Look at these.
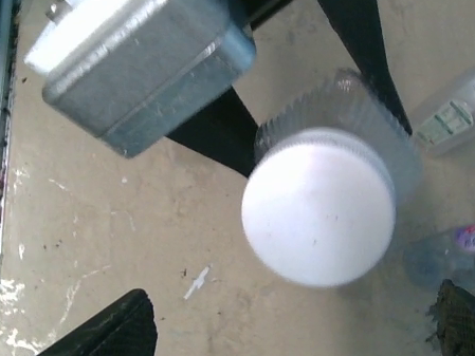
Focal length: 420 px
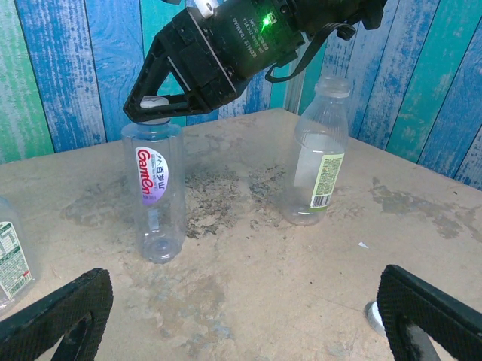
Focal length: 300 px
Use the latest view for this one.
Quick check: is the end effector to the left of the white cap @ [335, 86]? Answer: yes
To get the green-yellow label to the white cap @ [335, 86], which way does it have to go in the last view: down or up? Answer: up
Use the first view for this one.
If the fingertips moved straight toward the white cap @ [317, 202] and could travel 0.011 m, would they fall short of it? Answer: yes
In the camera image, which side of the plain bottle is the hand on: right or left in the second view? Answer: left
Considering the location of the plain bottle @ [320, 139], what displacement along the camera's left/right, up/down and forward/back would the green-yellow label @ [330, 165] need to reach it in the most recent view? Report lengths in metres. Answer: left by 0.016 m, up by 0.031 m, back by 0.015 m
